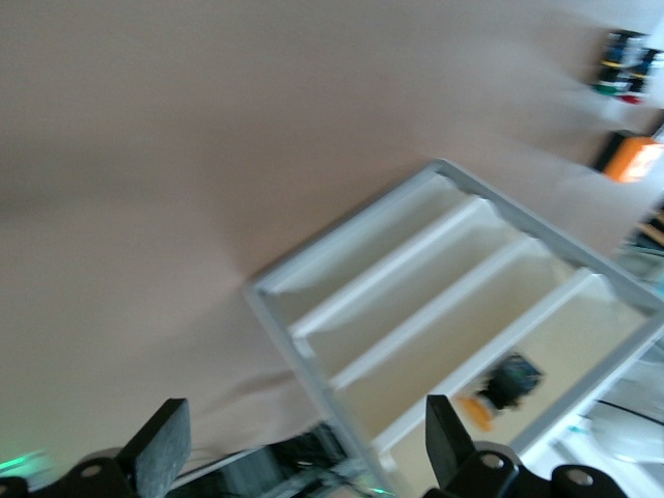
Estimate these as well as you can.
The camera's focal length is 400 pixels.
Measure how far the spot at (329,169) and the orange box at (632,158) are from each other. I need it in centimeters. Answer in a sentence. The segment joining the spot at (329,169) and the orange box at (632,158) has a length of 62.2 cm.
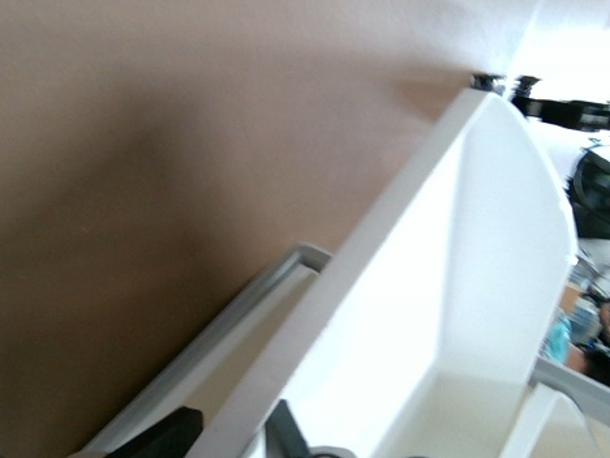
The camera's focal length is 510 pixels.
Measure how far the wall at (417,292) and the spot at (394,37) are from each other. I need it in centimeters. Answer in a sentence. The segment joining the wall at (417,292) and the spot at (394,37) has a length of 24.4 cm.
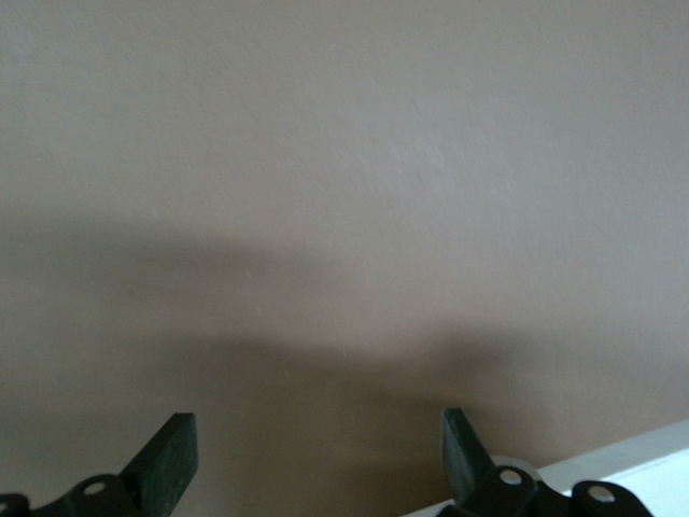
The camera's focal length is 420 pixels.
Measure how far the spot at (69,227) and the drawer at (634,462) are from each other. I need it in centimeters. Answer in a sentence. The segment joining the spot at (69,227) and the drawer at (634,462) has a length of 39.2 cm.
